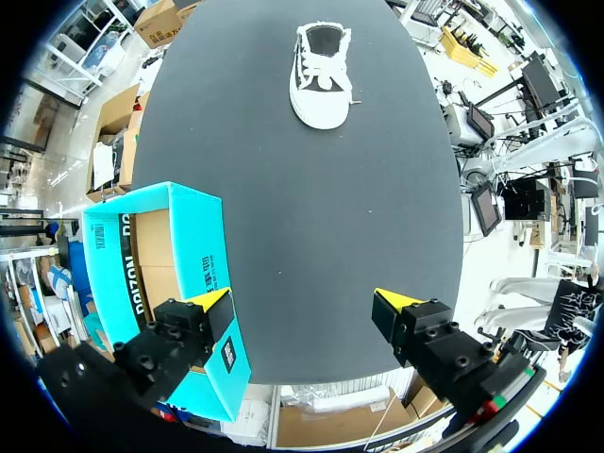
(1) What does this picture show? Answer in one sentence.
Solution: Two black robot grippers with yellow tips reach over a dark grey table that holds a white lace-up shoe and an open turquoise box.
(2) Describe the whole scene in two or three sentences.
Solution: A wide-angle view looks down on a dark grey table with a white shoe at the far end and an open turquoise box on the left. Two black grippers with yellow tips reach in from the near side, one of them at the box. Around the table is a cluttered workspace with cardboard boxes, shelves, cables and electronic equipment.
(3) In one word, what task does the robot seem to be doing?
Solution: Packing
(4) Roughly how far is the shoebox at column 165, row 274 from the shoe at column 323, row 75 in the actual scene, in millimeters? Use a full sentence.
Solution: The 3D distance between the shoebox at column 165, row 274 and the shoe at column 323, row 75 comes to 434 mm.
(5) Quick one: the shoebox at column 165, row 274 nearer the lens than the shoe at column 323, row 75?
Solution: No.
